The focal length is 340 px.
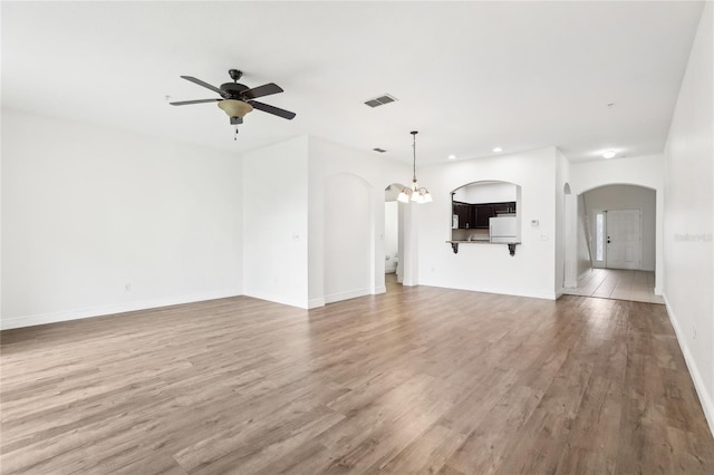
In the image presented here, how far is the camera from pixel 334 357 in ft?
11.6

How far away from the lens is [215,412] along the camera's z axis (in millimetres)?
2471

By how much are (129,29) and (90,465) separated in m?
3.08

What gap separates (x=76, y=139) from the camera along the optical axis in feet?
16.6

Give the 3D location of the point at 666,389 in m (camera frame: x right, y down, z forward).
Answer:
(2.56, 1.26, 2.80)

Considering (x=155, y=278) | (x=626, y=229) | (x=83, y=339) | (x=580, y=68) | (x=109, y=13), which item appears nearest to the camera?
(x=109, y=13)

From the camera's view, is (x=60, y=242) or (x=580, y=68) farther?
(x=60, y=242)

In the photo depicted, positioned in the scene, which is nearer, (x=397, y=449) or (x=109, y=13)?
(x=397, y=449)

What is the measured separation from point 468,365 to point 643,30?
3.20 m

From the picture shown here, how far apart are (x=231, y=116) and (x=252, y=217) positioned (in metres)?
3.53

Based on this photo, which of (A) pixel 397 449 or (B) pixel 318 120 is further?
(B) pixel 318 120

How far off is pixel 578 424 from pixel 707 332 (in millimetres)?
1197

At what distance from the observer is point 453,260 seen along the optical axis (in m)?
7.79

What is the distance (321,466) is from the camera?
188 centimetres

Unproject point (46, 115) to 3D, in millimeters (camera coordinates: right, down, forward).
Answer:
(-4373, -1719, 4770)

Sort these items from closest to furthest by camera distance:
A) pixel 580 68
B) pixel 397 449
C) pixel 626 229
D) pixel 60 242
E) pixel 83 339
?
pixel 397 449
pixel 580 68
pixel 83 339
pixel 60 242
pixel 626 229

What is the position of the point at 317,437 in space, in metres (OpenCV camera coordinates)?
(-0.25, 1.27, 2.15)

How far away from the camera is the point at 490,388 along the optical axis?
111 inches

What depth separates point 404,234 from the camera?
27.4ft

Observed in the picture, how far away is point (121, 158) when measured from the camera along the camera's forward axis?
550cm

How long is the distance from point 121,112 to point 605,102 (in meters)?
6.28

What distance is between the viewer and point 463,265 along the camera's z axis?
300 inches

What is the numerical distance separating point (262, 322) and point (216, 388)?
2087 mm
